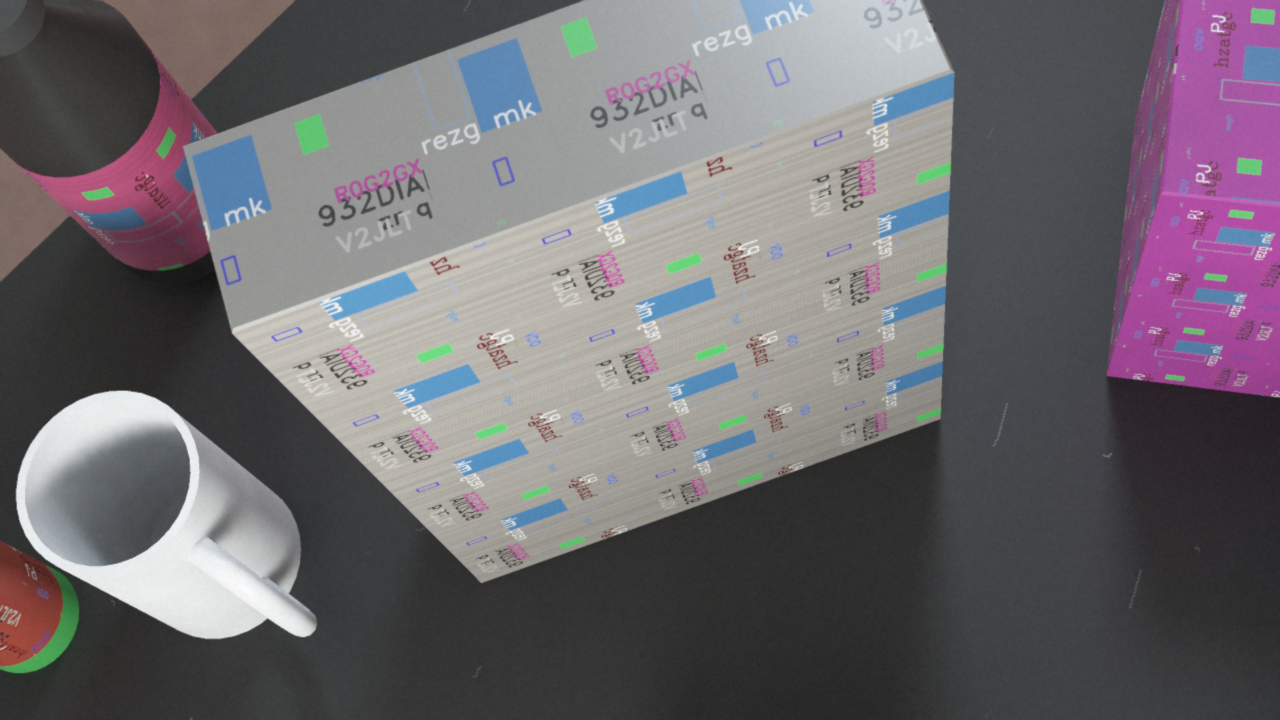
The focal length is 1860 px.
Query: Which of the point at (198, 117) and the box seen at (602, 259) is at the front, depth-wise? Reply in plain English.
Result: The box seen at (602, 259) is nearer.
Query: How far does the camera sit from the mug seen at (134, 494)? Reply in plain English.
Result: Estimated at 71.4 cm.
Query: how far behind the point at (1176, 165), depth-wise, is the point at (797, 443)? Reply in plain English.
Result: About 12.9 cm.
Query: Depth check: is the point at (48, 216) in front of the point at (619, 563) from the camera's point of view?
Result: no
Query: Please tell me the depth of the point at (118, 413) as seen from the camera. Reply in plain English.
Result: The depth is 65.6 cm.
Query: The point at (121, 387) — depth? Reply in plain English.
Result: Around 76.7 cm.
